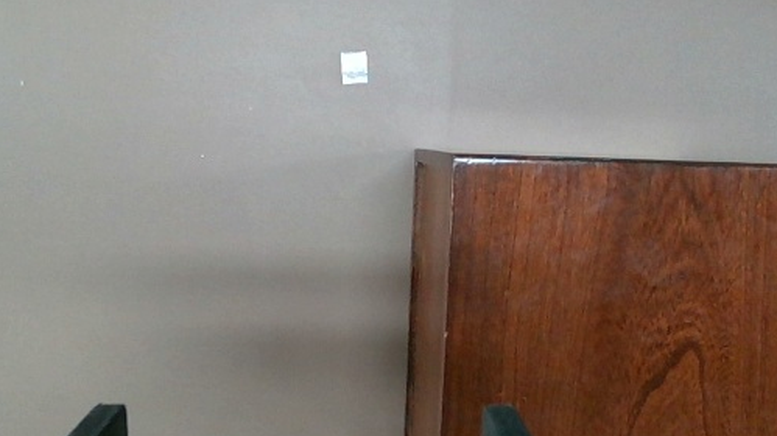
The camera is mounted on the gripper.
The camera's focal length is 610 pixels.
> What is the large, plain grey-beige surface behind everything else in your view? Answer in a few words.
Most likely a wall
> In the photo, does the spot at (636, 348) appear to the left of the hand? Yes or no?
no
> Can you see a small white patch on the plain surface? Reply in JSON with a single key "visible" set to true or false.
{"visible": true}
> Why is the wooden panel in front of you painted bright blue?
The wooden panel isn't bright blue; it's reddish-brown with a visible wood grain.
